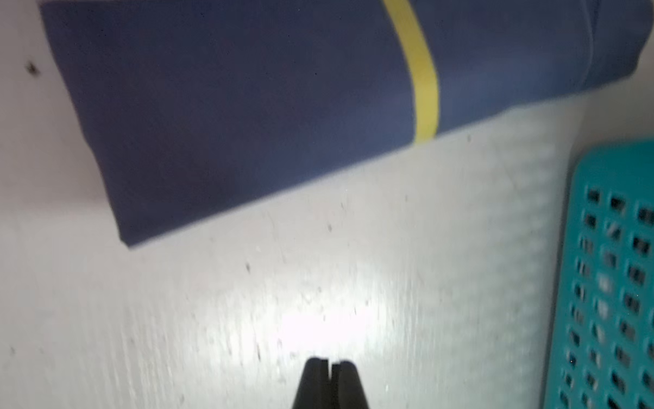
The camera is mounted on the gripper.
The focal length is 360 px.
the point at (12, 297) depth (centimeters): 13
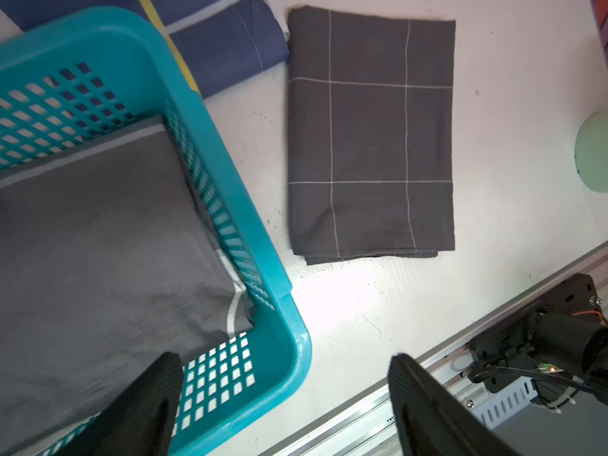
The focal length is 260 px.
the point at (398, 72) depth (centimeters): 29
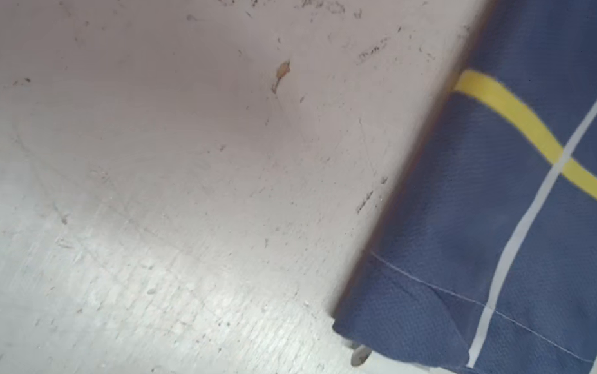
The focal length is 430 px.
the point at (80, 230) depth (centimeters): 14
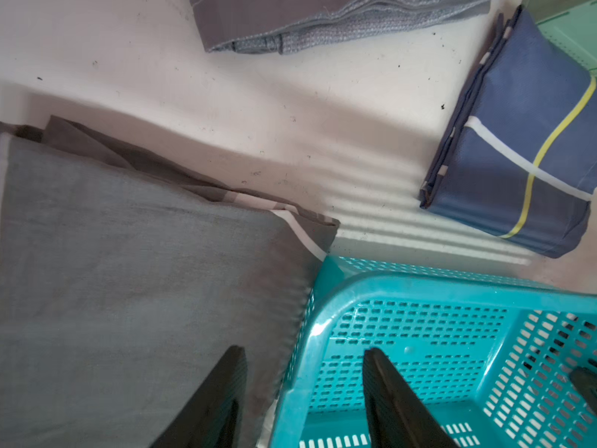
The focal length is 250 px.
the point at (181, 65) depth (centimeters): 16
